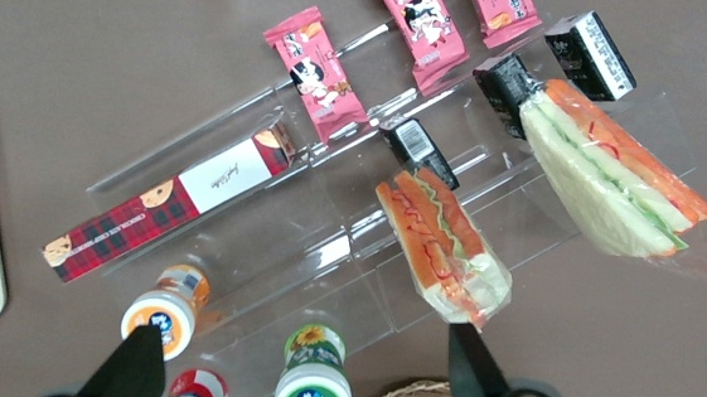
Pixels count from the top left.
How wide should I open the fingers to get around the sandwich at 459,276?
=> 50 mm
Report the longest visible dimension of the sandwich at 459,276.
=> 113 mm
